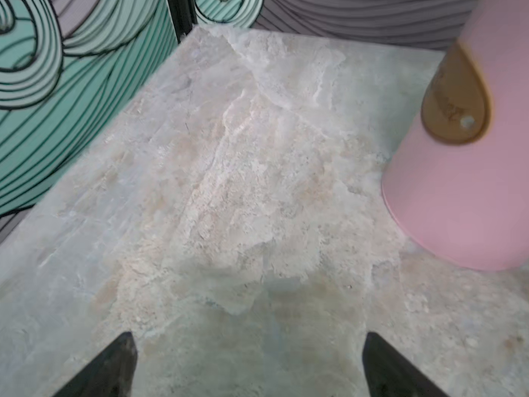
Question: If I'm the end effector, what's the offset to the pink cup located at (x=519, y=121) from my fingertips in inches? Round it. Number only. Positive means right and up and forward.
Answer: [+4, +3, +2]

